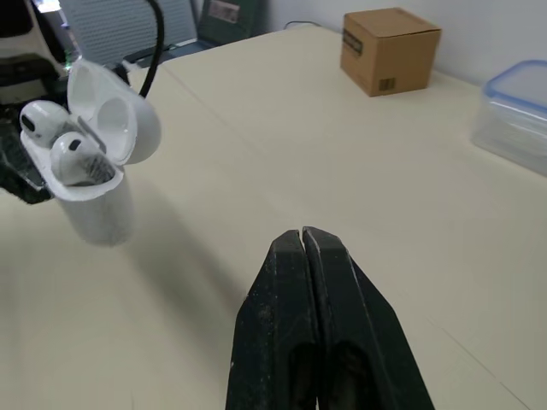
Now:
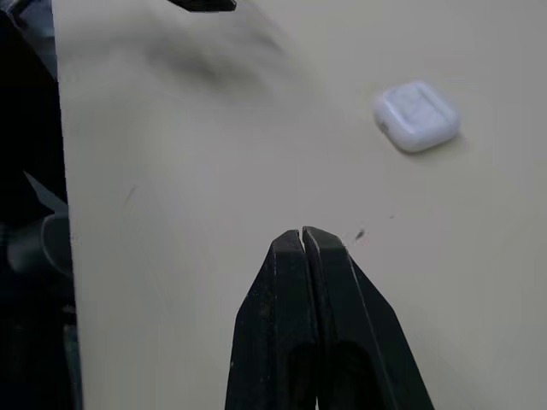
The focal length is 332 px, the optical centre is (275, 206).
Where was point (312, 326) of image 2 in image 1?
on the gripper
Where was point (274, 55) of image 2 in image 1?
[126, 244]
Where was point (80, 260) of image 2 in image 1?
out of view
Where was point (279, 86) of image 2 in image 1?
[125, 278]
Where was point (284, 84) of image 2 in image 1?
[129, 275]
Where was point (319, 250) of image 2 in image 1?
on the gripper
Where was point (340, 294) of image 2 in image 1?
on the gripper
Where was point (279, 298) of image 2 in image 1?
on the gripper
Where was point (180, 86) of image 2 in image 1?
[32, 285]
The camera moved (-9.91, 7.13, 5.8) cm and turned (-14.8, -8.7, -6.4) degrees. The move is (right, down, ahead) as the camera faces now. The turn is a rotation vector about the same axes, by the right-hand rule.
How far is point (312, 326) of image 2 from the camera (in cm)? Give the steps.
Match in image 1: it moves with the camera, so can't triangulate
Estimated depth ≈ 6.0 cm
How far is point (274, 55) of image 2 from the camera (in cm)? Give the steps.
Match in image 1: (126, 244)
Lens distortion: small
Without the rotation = (126, 244) rotated by (14.8, 8.7, 6.4) degrees = (184, 145)
Shift in x = 184 - 274 = -90 px
Pixels from centre = 184 - 275 = -91 px
Depth = (focal length · move right - pixels from centre · move ahead) / shift = (332 · (-9.91) - (-91) · 5.8) / (-90) = (-3290.12 - (-527.8)) / (-90) = -2762.32 / (-90) = 30.7 cm
